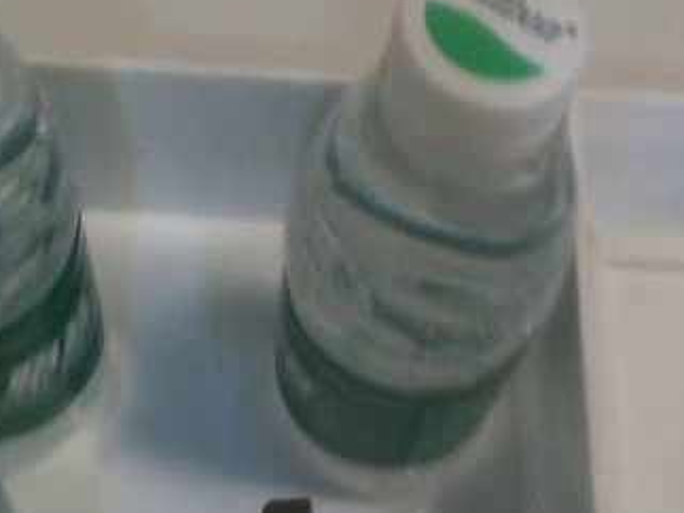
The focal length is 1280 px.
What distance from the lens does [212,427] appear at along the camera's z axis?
368 mm

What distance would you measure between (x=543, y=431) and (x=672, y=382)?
48 mm

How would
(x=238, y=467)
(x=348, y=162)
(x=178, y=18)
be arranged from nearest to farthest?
(x=348, y=162) → (x=238, y=467) → (x=178, y=18)

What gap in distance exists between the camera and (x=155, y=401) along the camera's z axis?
0.370 meters

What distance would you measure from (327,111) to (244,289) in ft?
0.223

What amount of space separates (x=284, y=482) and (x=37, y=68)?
13.2cm

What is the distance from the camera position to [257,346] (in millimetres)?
381

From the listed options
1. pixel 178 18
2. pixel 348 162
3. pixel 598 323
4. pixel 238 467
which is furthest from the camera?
pixel 178 18

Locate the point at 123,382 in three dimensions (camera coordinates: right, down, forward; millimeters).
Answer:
(-63, 37, 371)

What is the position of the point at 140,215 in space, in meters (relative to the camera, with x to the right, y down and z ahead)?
(-0.062, -0.013, 0.396)

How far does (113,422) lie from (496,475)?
0.112 metres

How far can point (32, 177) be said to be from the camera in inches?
9.97

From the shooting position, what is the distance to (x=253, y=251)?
395 millimetres

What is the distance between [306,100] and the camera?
346 millimetres

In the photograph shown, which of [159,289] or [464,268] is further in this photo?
[159,289]

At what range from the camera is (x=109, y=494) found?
0.356 metres

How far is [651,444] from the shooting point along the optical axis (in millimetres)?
302

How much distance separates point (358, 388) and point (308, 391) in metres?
0.023

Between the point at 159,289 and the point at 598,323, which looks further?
the point at 159,289

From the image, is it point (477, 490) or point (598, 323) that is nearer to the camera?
point (598, 323)

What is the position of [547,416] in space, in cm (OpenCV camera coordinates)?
(5.5, 4.3, 34.2)

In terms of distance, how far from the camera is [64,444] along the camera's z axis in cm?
36.1
